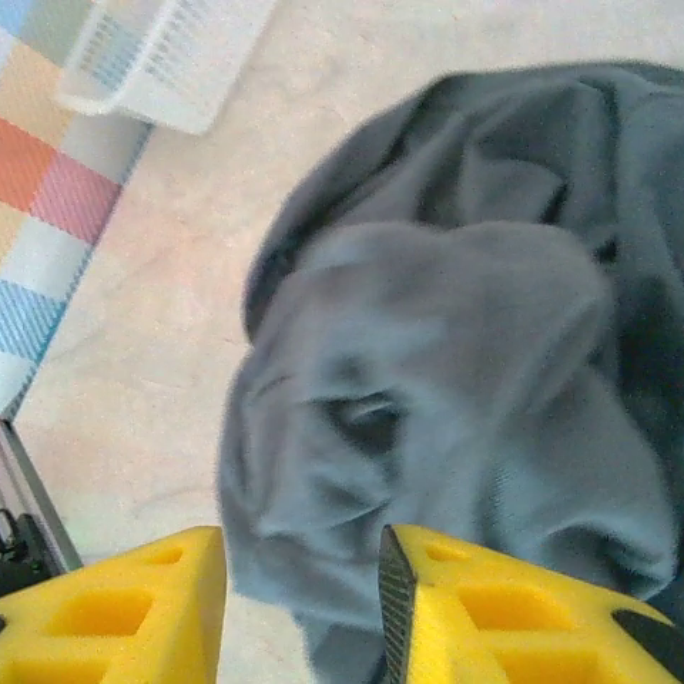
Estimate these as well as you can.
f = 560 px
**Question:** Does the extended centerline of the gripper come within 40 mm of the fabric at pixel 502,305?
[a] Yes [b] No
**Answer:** b

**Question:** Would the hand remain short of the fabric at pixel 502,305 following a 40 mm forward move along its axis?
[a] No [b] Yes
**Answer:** b

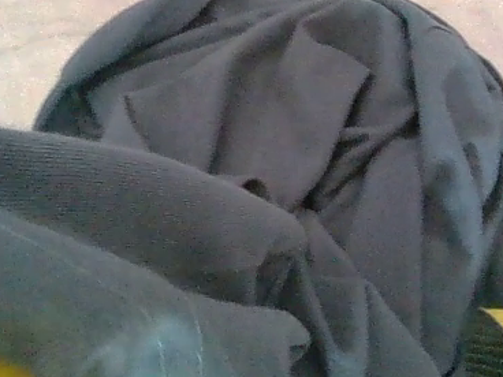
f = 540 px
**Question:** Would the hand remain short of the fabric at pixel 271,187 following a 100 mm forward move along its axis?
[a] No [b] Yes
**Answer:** b

